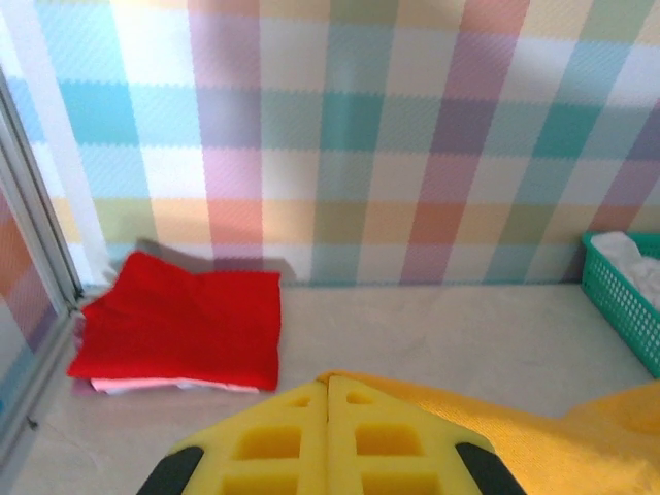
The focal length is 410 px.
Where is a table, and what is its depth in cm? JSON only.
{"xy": [464, 329], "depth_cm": 68.5}
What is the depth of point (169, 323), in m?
0.566
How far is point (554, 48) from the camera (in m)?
0.564
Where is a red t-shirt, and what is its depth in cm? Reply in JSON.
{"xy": [187, 321], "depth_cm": 57.9}
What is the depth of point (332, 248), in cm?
72.8
